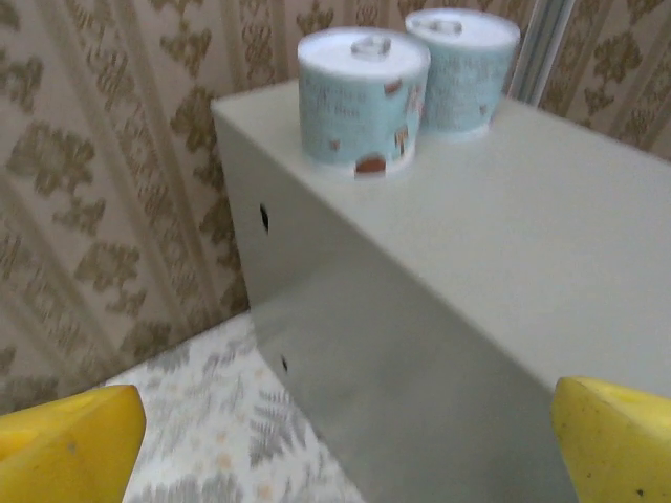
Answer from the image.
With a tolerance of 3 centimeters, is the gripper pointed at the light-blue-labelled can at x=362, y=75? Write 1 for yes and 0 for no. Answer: 0
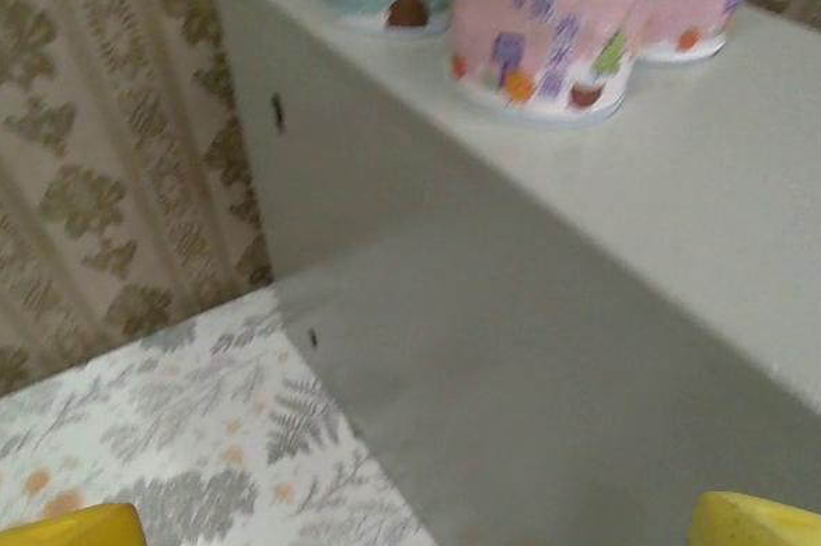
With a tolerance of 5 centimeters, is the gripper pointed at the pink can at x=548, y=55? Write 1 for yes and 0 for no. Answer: 0
